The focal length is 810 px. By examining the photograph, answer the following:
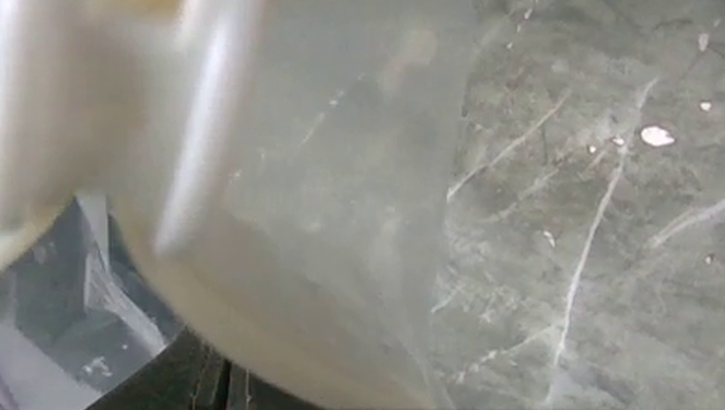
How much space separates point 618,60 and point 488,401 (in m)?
0.129

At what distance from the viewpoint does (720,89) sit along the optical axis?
0.226 meters

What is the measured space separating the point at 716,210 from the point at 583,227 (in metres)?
0.038

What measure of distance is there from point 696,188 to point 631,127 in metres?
0.024

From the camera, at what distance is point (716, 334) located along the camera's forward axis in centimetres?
24.5

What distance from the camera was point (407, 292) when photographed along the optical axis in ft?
0.975

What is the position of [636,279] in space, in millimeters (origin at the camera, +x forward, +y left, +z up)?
(253, -82, -22)

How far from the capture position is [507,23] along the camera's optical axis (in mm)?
253

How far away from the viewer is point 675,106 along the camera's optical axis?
9.18 inches

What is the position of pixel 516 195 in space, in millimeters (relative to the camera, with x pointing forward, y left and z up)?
(267, -49, 3)

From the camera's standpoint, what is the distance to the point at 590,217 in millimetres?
255

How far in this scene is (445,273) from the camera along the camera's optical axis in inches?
11.41

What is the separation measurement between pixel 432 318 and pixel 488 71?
0.304 feet

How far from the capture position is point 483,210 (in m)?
0.275

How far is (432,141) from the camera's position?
0.277 metres

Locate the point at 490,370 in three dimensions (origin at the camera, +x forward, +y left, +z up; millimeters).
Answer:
(291, -44, -58)
